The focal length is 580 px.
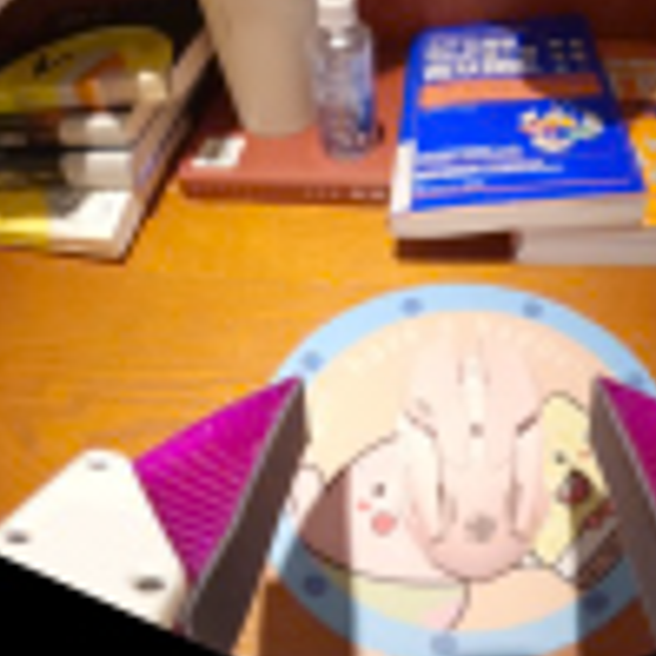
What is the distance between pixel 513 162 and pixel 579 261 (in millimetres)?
75

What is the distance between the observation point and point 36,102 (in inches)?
14.88

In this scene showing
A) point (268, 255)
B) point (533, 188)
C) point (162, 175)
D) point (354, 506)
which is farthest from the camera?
point (162, 175)

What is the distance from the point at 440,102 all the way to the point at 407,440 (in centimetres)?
22.8

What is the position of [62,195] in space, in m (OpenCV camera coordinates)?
(-0.200, -0.084, 0.392)

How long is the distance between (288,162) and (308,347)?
5.32 inches

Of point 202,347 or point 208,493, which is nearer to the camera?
point 208,493

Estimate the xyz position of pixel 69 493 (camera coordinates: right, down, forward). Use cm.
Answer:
(-5.2, 3.6, 10.4)

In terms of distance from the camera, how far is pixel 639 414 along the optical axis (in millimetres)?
129

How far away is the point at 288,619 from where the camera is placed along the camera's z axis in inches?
9.85

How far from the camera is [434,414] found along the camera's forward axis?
0.260 m

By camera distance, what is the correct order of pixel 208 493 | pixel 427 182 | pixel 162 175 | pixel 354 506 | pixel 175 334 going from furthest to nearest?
pixel 162 175, pixel 175 334, pixel 427 182, pixel 354 506, pixel 208 493

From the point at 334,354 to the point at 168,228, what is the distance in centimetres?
16.0

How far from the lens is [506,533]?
23.2cm

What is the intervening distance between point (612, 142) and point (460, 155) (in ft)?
0.309

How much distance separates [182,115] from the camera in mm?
427

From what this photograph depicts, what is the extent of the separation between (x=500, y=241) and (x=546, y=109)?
92 millimetres

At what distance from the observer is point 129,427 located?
318 millimetres

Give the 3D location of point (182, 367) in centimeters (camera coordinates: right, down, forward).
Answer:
(-8.6, 2.7, 33.6)

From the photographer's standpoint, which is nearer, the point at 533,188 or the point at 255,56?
the point at 533,188

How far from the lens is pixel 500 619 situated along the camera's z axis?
234mm

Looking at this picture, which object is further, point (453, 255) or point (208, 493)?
point (453, 255)

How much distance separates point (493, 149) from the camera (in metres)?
0.325
